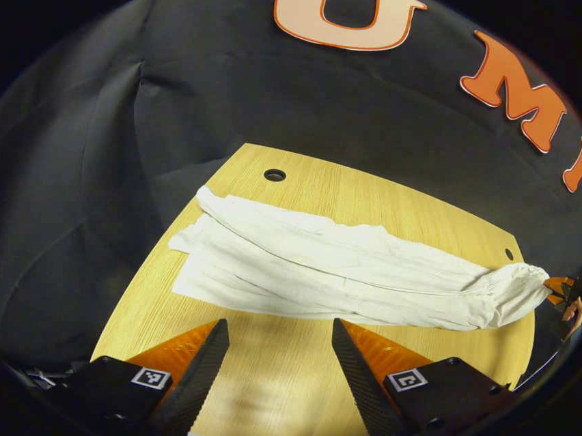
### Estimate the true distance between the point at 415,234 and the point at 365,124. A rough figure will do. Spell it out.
thirty-four centimetres

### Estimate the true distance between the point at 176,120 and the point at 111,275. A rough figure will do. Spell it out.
sixty-three centimetres

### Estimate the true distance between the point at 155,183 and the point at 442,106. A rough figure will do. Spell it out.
eighty-one centimetres

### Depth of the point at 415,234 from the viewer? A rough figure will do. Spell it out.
forty-seven centimetres

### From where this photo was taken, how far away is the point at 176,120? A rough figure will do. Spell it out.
forty-eight centimetres

